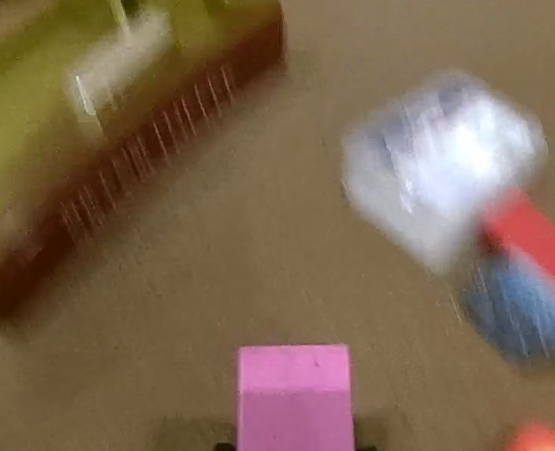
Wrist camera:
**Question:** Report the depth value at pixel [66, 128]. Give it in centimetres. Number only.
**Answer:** 30.7

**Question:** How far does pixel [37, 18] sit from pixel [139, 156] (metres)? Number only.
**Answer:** 0.288

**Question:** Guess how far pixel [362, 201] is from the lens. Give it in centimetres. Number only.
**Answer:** 23.7

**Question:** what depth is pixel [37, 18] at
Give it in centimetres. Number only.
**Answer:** 40.5

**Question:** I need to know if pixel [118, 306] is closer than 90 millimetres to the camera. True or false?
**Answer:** False

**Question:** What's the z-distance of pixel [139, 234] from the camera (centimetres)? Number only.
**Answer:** 24.7

